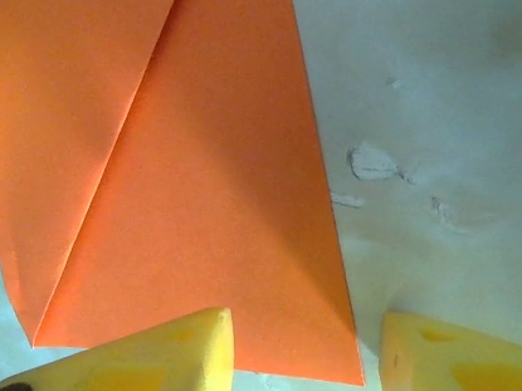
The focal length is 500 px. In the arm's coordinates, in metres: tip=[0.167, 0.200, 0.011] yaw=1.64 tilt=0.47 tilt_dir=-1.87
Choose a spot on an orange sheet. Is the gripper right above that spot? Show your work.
Orange sheet: pixel (133, 102)
Where the gripper would land: (318, 319)
Gap right in the picture ≈ -0.042 m
Gap up in the picture ≈ 0.041 m
Picture right, in the arm's axes = (cos(yaw), sin(yaw)) = (cos(1.64), sin(1.64)) = (-0.069, 0.998)
Picture up, in the arm's axes = (-sin(yaw), cos(yaw)) = (-0.998, -0.069)
Move = gap right × picture right + gap up × picture up = -0.042 × (-0.069, 0.998) + 0.041 × (-0.998, -0.069) = (-0.038, -0.045) m
New position = tip + move = (0.167, 0.200) + (-0.038, -0.045) = (0.129, 0.155) m
Distance to move = √((-0.038)² + (-0.045)²) = 0.059 m
Lined up (within 0.02 m)? 0.059 ≥ 0.02, so no
